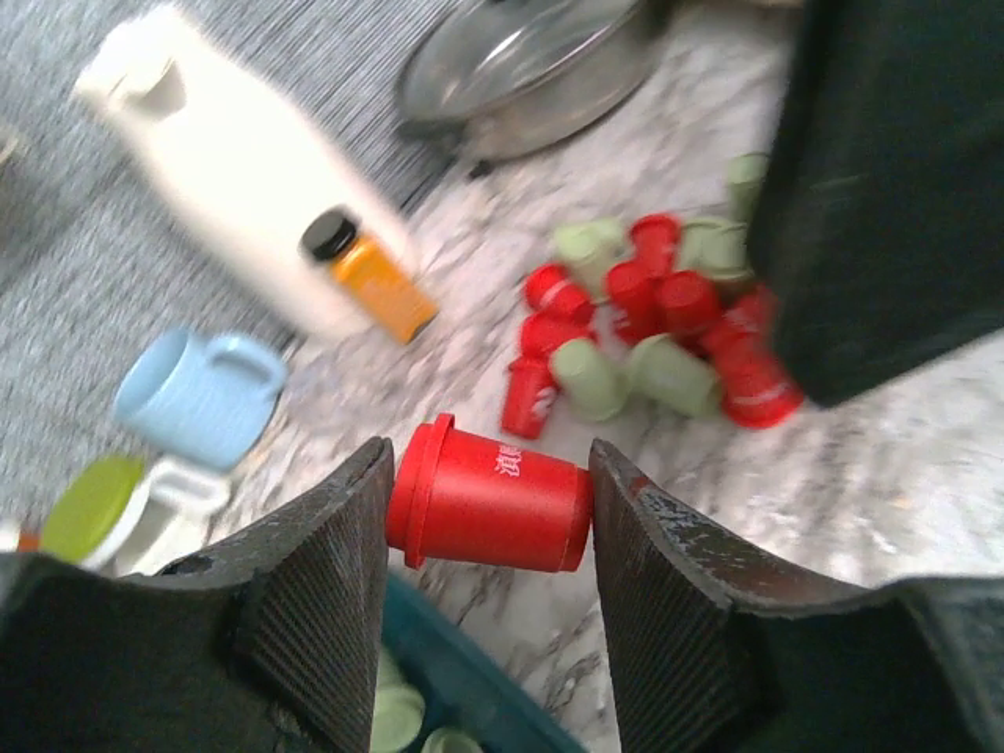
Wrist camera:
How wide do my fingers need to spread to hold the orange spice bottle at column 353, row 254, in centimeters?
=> 3.7 centimeters
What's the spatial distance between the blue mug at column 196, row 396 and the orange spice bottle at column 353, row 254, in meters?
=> 0.163 meters
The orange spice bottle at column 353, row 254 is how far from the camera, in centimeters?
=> 42.3 centimeters
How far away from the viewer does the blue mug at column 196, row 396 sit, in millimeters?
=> 456 millimeters
